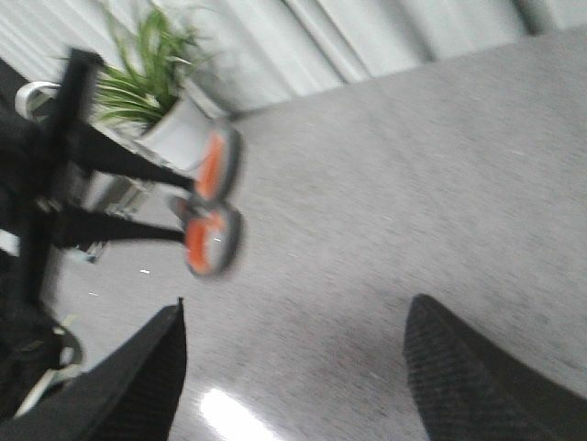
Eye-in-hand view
[request] Need depth of the spot at x=160, y=87 from the camera.
A: 100.2cm
B: 146.4cm
[reply] A
[request] Guess how far the spot at x=527, y=286 is from the lens.
A: 35.5cm
B: 64.8cm
[reply] A
[request] How much more distant from the viewpoint is the spot at x=508, y=152 than the spot at x=9, y=113?
A: 38.5cm
B: 70.7cm
C: 129.7cm
D: 21.0cm
[reply] D
[request] How far does the camera sit from the spot at x=138, y=140?
A: 227.5cm
B: 104.4cm
[reply] B
